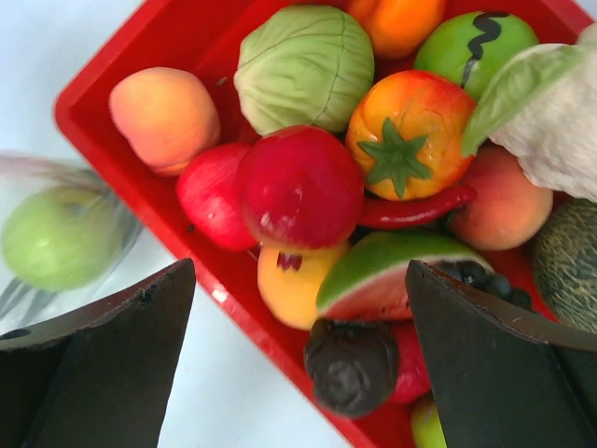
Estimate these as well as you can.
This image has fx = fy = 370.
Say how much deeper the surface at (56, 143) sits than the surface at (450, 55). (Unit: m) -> ~0.108 m
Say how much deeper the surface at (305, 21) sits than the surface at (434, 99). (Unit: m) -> ~0.034 m
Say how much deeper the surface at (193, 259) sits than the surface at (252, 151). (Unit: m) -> ~0.041 m
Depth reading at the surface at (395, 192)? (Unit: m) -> ~0.219 m
